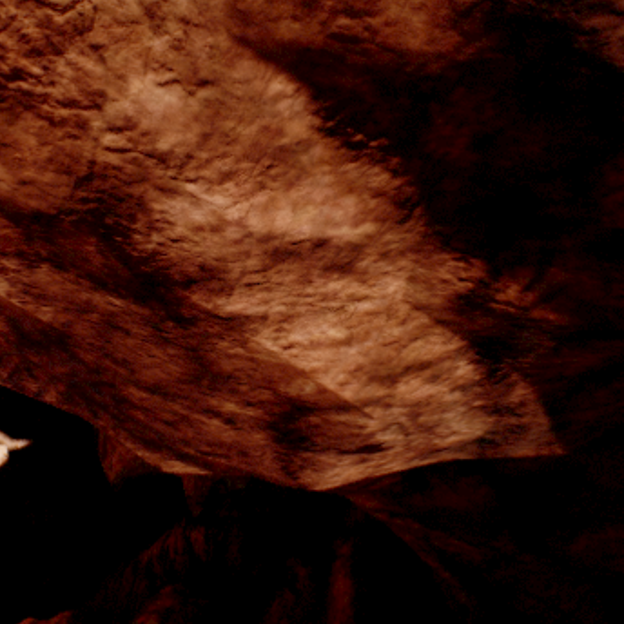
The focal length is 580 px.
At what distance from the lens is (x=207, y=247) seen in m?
2.34

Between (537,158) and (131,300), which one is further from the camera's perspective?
(131,300)

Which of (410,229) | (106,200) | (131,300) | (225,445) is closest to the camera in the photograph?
(106,200)

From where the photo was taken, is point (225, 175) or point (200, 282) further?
point (200, 282)

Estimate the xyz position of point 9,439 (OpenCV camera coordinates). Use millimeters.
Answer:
(-7979, 3308, 14833)

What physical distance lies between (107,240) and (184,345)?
89 cm

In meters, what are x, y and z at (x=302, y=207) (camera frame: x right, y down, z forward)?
(-0.05, -0.41, 2.22)

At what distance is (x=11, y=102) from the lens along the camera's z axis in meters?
1.83

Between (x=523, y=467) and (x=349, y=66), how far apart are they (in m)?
3.69

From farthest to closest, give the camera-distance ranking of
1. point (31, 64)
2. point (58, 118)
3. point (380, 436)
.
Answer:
point (380, 436)
point (58, 118)
point (31, 64)

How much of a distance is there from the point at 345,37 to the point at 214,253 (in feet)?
3.42

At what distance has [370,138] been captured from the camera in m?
2.03

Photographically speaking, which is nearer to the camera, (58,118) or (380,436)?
(58,118)

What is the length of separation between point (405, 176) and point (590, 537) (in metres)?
4.08

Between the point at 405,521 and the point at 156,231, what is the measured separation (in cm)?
463

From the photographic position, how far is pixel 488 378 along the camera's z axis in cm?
330

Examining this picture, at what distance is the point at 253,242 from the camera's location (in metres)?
2.33

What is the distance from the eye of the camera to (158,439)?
517 centimetres

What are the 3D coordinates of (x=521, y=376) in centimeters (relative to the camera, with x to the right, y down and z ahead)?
(112, 33, 336)

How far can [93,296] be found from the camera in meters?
2.92

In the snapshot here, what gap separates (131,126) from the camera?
1897mm

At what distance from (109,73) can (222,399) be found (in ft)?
7.15

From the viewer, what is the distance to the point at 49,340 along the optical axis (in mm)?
3534
